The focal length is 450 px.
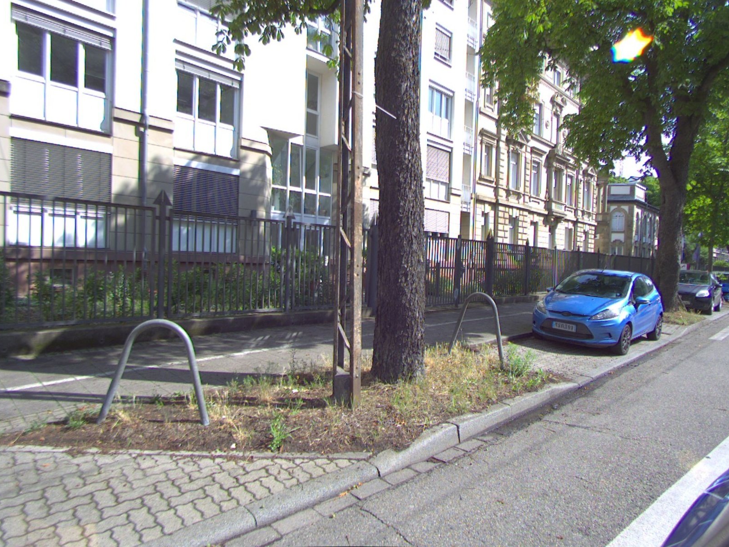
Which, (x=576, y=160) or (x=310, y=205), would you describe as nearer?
(x=576, y=160)

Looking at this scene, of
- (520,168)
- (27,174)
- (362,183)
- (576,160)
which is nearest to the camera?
(362,183)

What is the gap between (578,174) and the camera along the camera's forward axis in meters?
35.0

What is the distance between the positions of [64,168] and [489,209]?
20706mm

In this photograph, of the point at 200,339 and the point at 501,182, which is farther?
the point at 501,182

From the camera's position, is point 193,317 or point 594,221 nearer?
point 193,317

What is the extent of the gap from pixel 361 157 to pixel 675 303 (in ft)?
42.6

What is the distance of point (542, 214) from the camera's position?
1209 inches

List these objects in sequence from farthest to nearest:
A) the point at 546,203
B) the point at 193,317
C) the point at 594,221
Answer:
the point at 594,221 → the point at 546,203 → the point at 193,317

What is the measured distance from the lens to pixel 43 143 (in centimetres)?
1074

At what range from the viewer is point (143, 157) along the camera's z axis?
12220 millimetres

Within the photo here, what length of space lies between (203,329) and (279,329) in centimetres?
138

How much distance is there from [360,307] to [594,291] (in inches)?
319

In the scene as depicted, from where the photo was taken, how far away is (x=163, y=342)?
6.77 m

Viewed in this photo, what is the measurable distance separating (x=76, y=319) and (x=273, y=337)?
9.85 feet

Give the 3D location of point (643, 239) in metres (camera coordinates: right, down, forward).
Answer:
(29.55, -3.51, 48.63)

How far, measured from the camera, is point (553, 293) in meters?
9.20

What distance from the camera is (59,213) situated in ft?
36.5

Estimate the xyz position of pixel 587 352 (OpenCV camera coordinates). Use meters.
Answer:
(4.01, 1.36, 8.25)

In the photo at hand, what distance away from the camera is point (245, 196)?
14.6 meters

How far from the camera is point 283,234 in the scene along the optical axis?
8.76 m

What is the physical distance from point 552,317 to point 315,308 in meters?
4.69

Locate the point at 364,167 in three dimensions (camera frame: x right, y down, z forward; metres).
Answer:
(0.00, -0.94, 4.17)
